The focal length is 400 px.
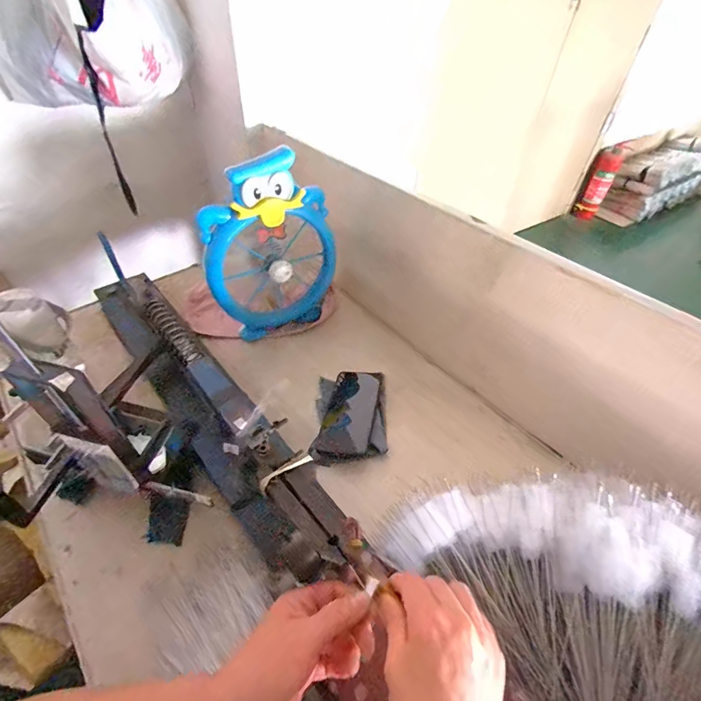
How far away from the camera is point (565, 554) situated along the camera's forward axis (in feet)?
1.302

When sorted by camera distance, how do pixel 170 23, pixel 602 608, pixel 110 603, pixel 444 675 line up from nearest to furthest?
pixel 444 675
pixel 602 608
pixel 110 603
pixel 170 23

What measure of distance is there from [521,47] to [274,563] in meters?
2.062

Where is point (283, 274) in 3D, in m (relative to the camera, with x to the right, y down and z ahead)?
(-0.114, -0.130, 0.680)

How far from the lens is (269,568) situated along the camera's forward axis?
0.465m

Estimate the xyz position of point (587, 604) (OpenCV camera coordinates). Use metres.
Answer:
(0.237, 0.253, 0.395)

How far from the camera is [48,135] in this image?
90.4 centimetres

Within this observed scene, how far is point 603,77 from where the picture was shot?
1.996 meters

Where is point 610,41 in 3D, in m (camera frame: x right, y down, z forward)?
(1.213, -1.443, 1.851)

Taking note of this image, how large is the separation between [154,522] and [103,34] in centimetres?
72.0

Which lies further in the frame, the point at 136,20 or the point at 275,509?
the point at 136,20

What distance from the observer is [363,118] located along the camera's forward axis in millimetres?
1219

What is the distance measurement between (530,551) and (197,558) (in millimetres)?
387

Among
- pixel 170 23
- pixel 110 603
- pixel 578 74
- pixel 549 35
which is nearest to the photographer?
pixel 110 603

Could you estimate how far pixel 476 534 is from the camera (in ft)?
1.394

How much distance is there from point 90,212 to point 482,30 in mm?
1577

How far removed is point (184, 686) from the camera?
274 mm

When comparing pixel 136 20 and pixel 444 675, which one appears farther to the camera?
pixel 136 20

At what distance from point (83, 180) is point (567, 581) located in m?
1.364

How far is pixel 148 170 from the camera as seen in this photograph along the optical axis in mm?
1152

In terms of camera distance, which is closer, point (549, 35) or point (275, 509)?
point (275, 509)

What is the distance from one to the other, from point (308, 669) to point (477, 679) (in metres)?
0.119

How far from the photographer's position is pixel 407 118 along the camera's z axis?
4.549 ft
